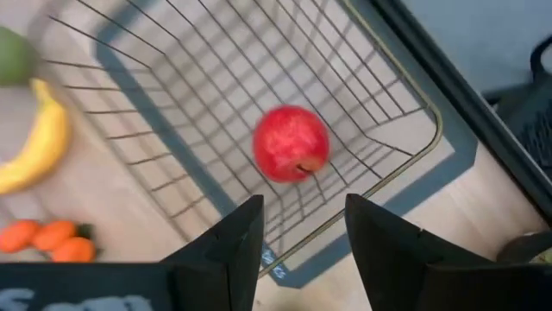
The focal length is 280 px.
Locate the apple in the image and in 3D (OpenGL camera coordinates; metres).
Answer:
[291, 143], at (0.014, 0.013, -0.270)

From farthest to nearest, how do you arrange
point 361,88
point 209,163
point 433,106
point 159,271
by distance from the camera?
point 209,163 > point 361,88 > point 433,106 > point 159,271

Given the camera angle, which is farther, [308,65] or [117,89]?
[117,89]

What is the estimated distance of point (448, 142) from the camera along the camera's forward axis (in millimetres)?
318

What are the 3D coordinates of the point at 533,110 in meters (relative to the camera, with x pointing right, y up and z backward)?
(0.504, 0.092, -0.544)

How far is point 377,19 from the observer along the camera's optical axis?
313 mm

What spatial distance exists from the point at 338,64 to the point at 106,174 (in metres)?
0.33

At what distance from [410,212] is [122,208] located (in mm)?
367

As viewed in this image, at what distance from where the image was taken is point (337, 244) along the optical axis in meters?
0.34

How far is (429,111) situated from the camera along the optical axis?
1.042ft

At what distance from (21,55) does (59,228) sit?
0.22m

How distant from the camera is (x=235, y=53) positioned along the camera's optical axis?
0.34 meters

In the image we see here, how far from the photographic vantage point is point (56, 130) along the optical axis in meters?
0.34

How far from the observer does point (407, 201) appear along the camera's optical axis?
33.0 centimetres

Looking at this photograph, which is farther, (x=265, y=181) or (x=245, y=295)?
(x=265, y=181)

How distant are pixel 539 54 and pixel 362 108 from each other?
109.7 centimetres

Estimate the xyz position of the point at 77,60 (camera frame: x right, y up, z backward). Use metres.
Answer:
(-0.259, 0.126, -0.358)

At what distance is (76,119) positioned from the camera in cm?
36.6
